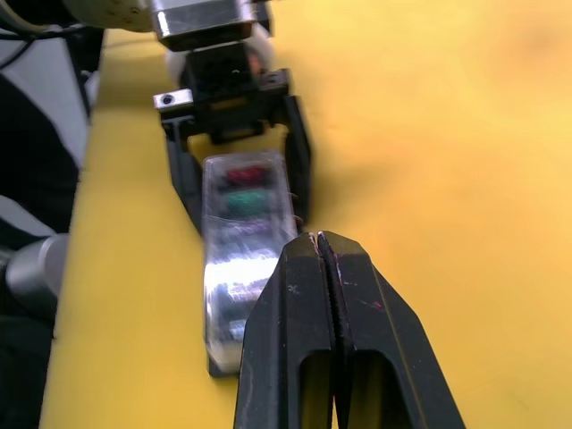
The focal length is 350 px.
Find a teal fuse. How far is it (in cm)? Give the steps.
Position in the image: (243, 203)
Edges: (226, 206), (267, 200)
Apparent size = √((267 - 226)² + (206 - 200)²) = 41 px
True size ≈ 1.8 cm
Depth = focal length · true size / apparent size = 350 · 1.8 / 41 = 15.4 cm
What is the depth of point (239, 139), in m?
0.230
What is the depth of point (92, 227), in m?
0.194
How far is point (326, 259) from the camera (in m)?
0.076
